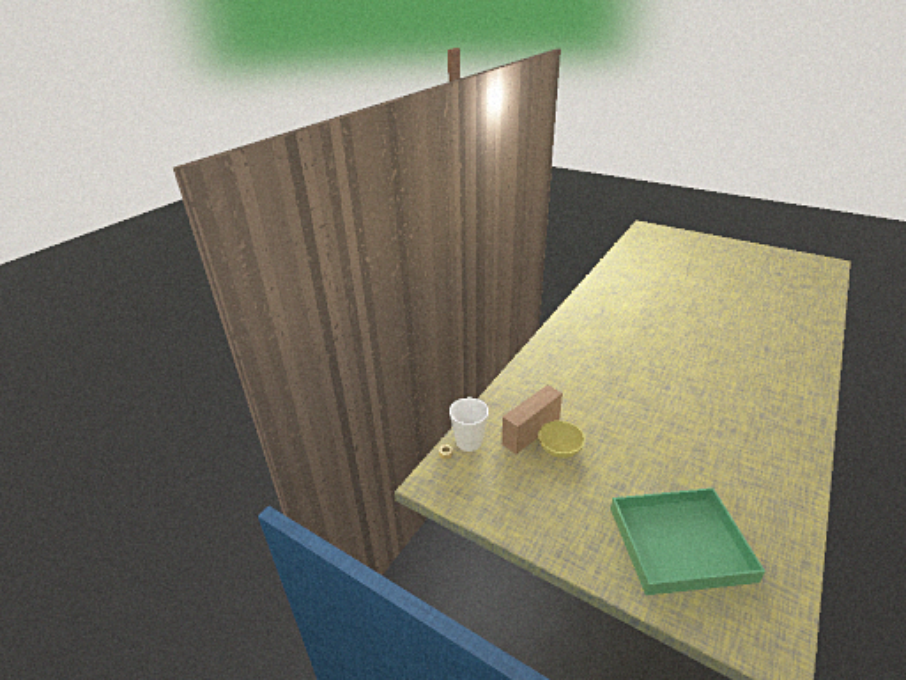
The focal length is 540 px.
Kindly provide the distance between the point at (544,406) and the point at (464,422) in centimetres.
16.7
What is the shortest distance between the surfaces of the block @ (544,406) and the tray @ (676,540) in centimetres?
20.5
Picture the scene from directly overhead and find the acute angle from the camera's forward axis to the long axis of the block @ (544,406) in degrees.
48
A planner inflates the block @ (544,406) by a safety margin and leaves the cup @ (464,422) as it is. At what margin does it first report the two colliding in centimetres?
2.9
